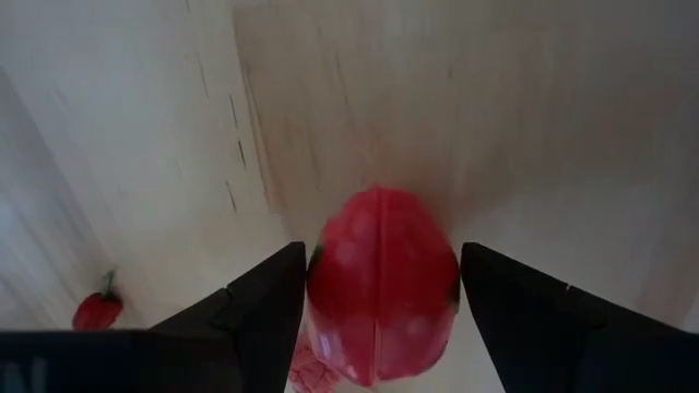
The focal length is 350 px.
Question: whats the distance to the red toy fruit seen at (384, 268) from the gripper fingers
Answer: Approximately 0.8 inches

